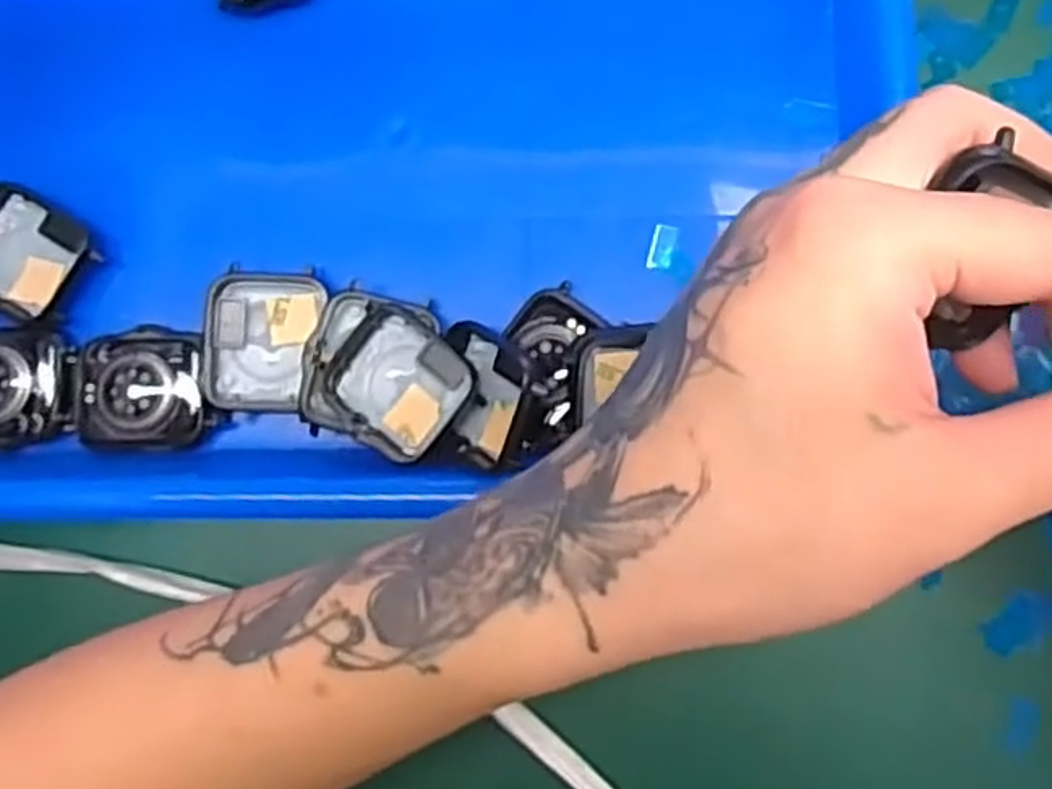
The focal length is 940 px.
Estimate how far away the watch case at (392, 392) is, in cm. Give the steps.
Opposite edges: (437, 331), (354, 436)
Real size ~ 4.2 cm
Size in the image = sqrt((437 - 354)**2 + (436 - 331)**2) = 134 px
Depth = focal length * real size / size in the image = 940 * 4.2 / 134 = 29.5 cm
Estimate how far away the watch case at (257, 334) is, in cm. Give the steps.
Opposite edges: (265, 273), (265, 412)
Real size ~ 4.4 cm
Size in the image = 412 - 273 = 139 px
Depth = focal length * real size / size in the image = 940 * 4.4 / 139 = 29.8 cm
